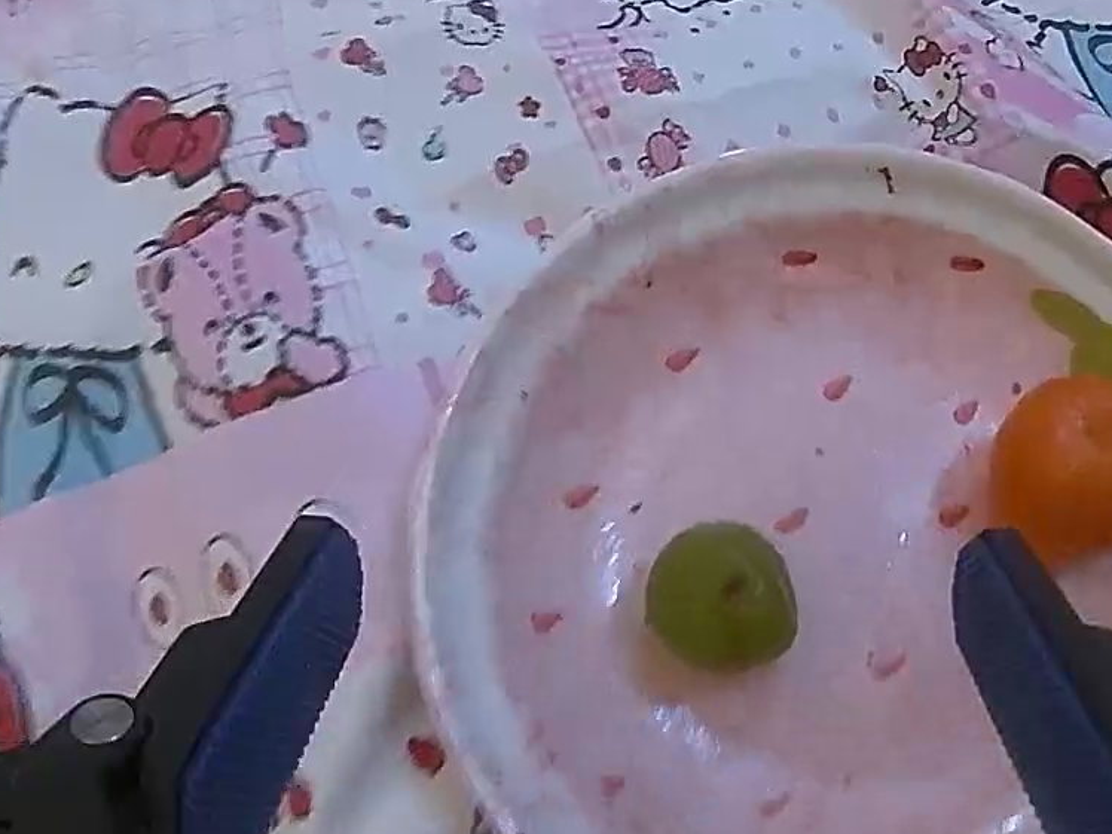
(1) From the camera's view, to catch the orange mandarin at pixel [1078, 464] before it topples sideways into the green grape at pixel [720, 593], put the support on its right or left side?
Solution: left
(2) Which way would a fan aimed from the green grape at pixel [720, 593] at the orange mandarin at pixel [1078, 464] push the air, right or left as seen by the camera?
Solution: right
